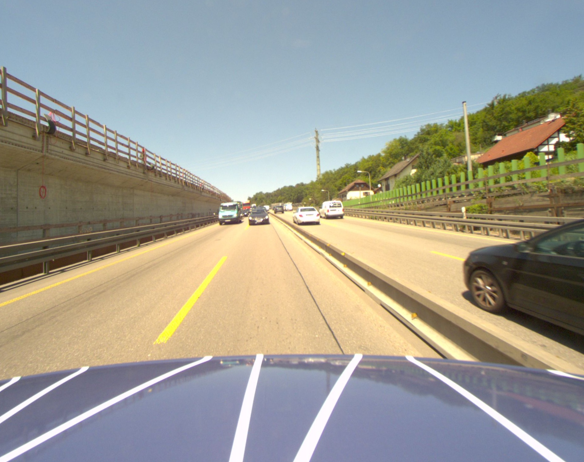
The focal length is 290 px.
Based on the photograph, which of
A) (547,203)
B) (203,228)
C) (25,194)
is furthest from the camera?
(203,228)

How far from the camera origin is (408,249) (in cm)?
1110

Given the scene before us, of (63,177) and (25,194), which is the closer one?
(25,194)

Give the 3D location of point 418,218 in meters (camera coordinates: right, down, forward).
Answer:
(7.62, -0.83, 18.90)

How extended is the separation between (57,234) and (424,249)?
1512cm

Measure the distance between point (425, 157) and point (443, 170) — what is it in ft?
51.9

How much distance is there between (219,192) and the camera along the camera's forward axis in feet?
188

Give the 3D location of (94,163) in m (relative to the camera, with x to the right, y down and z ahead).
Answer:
(-9.78, -3.31, 13.15)

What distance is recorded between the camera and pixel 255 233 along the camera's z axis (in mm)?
18173

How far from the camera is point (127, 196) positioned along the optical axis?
18.7 metres

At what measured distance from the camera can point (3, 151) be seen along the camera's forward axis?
27.2 feet

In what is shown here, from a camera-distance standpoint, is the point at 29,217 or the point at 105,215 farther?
the point at 105,215

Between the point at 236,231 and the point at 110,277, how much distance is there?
44.5 ft

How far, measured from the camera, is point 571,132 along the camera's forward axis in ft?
101

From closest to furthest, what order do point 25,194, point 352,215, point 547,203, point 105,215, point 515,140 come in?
point 25,194, point 547,203, point 105,215, point 352,215, point 515,140

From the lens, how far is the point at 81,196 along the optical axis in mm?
13761

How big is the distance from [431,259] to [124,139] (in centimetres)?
1680

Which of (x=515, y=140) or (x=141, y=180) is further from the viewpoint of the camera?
(x=515, y=140)

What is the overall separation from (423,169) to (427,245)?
36.6 m

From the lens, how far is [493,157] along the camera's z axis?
138ft

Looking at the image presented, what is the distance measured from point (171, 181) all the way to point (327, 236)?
16.8m

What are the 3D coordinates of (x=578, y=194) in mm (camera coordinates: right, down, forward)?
(9466, -1256, 10814)

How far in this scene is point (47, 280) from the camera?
718cm
